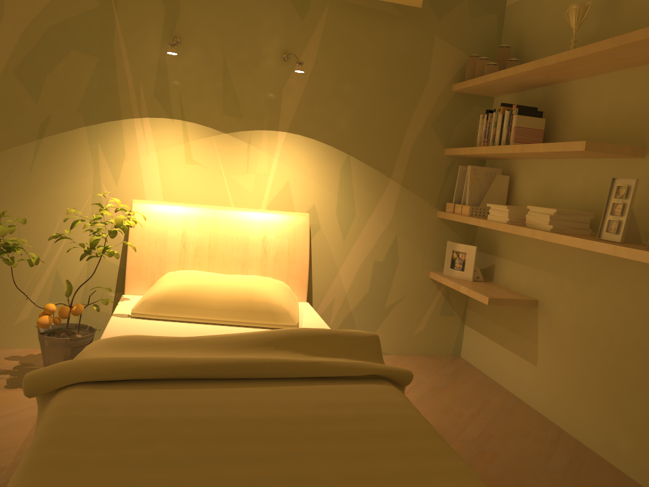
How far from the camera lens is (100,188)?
3155 mm

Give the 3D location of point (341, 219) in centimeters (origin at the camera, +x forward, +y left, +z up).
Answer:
(351, -10, 15)

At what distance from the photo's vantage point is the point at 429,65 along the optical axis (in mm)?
3500

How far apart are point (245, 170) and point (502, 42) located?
183 centimetres

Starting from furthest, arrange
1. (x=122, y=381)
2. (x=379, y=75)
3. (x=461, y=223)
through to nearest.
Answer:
(x=461, y=223)
(x=379, y=75)
(x=122, y=381)

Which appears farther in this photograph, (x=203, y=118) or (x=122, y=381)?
(x=203, y=118)

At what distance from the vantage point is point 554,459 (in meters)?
2.46

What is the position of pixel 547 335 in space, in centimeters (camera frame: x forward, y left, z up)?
(295, -117, -48)

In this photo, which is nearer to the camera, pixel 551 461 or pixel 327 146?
pixel 551 461

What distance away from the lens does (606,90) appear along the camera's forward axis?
8.68ft

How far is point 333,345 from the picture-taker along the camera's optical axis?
2.23m

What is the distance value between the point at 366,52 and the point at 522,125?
3.46ft

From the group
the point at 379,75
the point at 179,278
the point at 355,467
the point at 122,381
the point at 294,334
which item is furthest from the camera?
the point at 379,75

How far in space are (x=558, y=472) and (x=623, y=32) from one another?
1.97 m

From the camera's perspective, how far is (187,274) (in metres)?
2.90

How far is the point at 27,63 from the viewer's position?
9.79 ft

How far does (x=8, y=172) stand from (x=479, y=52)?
2862 millimetres

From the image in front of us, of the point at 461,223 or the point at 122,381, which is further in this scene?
the point at 461,223

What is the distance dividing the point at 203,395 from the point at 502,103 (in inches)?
90.3

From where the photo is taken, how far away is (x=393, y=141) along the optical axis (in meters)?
3.52

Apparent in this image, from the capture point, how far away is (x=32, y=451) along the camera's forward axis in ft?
4.36

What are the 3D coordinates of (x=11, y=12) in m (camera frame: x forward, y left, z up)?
(2.94, 1.63, 1.20)

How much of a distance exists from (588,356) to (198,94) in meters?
2.46
